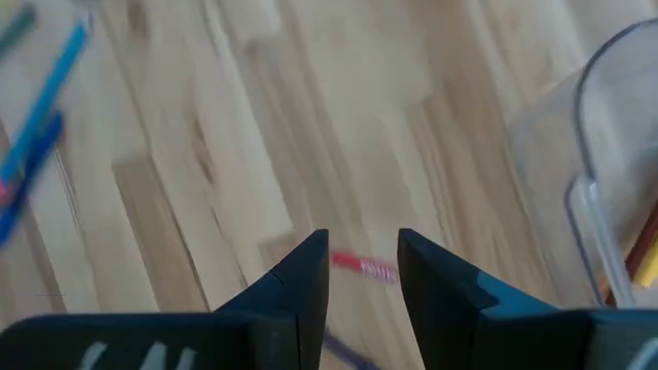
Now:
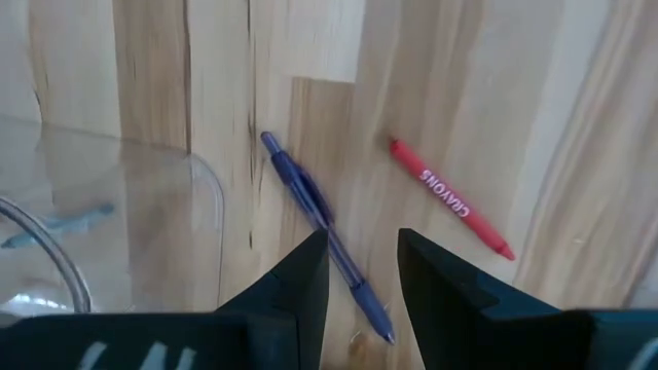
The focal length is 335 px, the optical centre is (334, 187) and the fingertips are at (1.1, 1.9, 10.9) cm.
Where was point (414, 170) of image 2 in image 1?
[355, 266]
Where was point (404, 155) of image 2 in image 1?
[345, 258]
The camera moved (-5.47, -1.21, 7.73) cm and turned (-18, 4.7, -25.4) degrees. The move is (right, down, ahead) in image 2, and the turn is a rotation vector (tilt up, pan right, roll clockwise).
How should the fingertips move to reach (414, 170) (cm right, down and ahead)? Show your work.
Same point in image 1: (355, 266)
Lens distortion: small
Without the rotation = (355, 266) rotated by (18, -4.7, 25.4) degrees = (316, 158)
Disparity in x = 316 - 414 = -98 px
Pixels from centre = 316 - 334 = -18 px
Depth = (focal length · move right - pixels from centre · move ahead) / disparity = (335 · (-5.47) - (-18) · 7.73) / (-98) = (-1832.45 - (-139.14)) / (-98) = -1693.31 / (-98) = 17.3 cm
Right of the camera = (x - centre x) · depth / focal length = (414 - 334) · 17.3 / 335 = 4.1 cm
Down from the camera = (y - centre y) · depth / focal length = (170 - 187) · 17.3 / 335 = -0.9 cm
Offset = (right, down, depth) - fingertips = (4.1, -0.9, 17.3) - (1.1, 1.9, 10.9) = (3.0, -2.8, 6.4) cm
Between the fingers? no
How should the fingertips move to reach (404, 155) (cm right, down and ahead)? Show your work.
Same point in image 1: (345, 258)
Lens distortion: small
Without the rotation = (345, 258) rotated by (18, -4.7, 25.4) degrees = (310, 147)
Disparity in x = 310 - 404 = -94 px
Pixels from centre = 310 - 334 = -24 px
Depth = (focal length · move right - pixels from centre · move ahead) / disparity = (335 · (-5.47) - (-24) · 7.73) / (-94) = (-1832.45 - (-185.52)) / (-94) = -1646.93 / (-94) = 17.5 cm
Right of the camera = (x - centre x) · depth / focal length = (404 - 334) · 17.5 / 335 = 3.7 cm
Down from the camera = (y - centre y) · depth / focal length = (155 - 187) · 17.5 / 335 = -1.7 cm
Offset = (right, down, depth) - fingertips = (3.7, -1.7, 17.5) - (1.1, 1.9, 10.9) = (2.6, -3.6, 6.6) cm
Between the fingers? no
